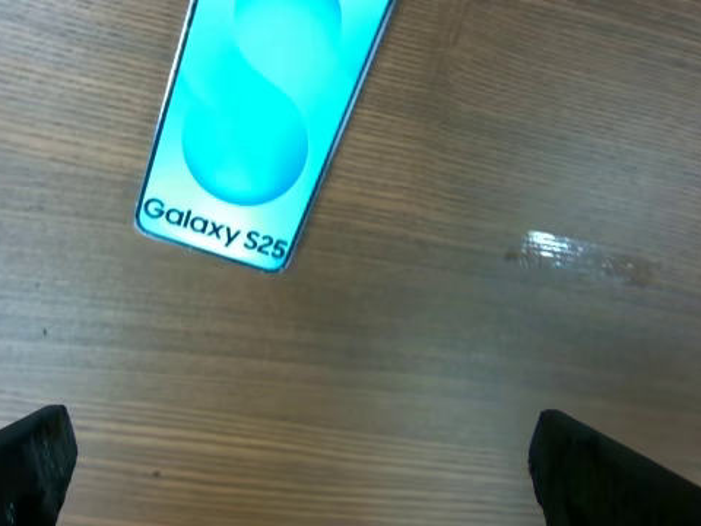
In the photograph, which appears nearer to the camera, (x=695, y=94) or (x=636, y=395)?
(x=695, y=94)

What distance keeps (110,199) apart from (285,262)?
80 millimetres

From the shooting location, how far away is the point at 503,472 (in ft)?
1.028

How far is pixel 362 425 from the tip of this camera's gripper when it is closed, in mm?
190

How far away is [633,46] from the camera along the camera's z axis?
0.707 feet

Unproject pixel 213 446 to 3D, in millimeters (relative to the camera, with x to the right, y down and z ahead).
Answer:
(-77, 103, 260)

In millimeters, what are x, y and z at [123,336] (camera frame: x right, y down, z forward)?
(-111, 36, 222)

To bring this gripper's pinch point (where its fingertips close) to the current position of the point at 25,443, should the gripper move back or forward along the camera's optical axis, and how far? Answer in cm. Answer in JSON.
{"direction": "back", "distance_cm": 2.1}

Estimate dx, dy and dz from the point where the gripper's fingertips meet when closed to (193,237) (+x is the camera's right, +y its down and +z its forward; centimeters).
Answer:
(-5.9, -4.5, 10.7)

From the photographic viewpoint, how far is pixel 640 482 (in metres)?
0.070

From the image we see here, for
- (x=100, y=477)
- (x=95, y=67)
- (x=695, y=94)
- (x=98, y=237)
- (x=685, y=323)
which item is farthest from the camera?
(x=685, y=323)

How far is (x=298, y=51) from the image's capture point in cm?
17.9

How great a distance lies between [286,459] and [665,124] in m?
0.261

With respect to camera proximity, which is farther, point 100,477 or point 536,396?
point 536,396

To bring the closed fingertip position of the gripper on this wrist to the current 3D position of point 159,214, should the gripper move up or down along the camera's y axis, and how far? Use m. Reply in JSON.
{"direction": "up", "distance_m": 0.055}

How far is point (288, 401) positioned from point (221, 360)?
4.5 centimetres

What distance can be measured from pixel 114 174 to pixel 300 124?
8.1 centimetres

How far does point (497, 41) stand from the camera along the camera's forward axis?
0.203m

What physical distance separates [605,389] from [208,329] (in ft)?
0.784

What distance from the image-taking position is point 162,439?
0.824ft

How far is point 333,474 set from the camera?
28.6 centimetres

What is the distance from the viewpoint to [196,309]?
0.224m

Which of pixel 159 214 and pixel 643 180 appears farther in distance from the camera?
pixel 643 180

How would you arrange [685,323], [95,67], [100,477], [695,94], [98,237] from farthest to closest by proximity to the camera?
[685,323], [100,477], [695,94], [98,237], [95,67]

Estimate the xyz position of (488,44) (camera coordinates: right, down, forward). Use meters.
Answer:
(0.057, -0.091, 0.202)

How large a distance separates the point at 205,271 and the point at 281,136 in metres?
0.073

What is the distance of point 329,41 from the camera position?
18.0 cm
